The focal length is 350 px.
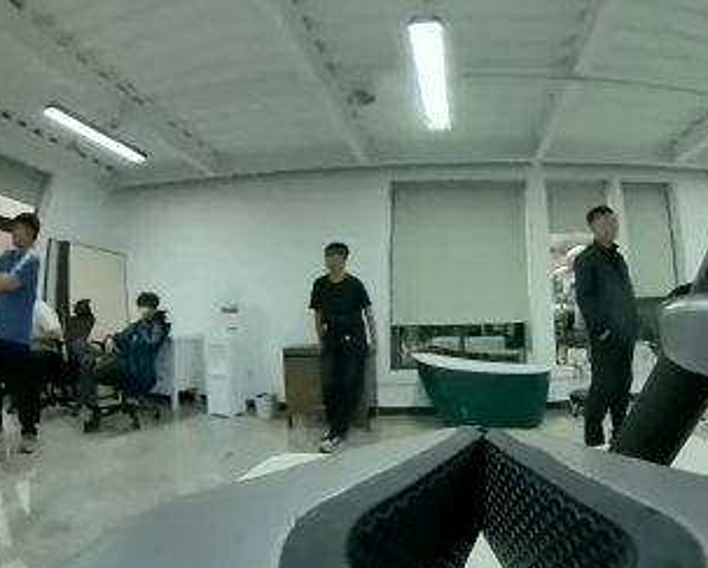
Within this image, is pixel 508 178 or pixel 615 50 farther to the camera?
pixel 508 178

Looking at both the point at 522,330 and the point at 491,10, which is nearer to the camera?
the point at 491,10

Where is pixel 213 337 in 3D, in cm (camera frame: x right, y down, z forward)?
(-144.0, 54.6, 371.4)

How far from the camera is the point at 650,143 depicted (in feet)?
8.872

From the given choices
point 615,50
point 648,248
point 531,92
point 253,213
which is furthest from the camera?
point 253,213

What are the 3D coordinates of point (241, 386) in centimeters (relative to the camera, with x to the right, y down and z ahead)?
(-120.1, 106.7, 379.8)

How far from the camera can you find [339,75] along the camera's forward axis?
2567 mm

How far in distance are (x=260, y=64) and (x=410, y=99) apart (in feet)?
4.062

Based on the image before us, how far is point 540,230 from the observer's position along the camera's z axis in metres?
3.329

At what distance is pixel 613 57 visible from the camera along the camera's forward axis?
173.9 cm

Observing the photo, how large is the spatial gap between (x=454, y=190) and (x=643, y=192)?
2271 millimetres

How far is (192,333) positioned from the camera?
14.057 ft

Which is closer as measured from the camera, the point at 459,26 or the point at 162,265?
the point at 459,26

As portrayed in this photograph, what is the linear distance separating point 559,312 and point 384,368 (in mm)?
1961

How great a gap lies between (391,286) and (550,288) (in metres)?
1.709

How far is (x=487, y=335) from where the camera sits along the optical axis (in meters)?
3.534

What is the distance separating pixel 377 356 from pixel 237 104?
9.163 ft

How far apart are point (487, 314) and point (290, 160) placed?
275.8 cm

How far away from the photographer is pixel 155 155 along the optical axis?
414.2cm

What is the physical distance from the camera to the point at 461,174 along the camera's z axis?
11.919 feet

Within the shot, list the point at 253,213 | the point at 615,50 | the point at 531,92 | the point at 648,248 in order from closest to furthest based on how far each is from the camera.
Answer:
the point at 615,50, the point at 531,92, the point at 648,248, the point at 253,213

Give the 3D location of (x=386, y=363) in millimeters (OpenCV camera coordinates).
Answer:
(322, 842, 3727)

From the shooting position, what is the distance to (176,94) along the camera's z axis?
289.7 centimetres
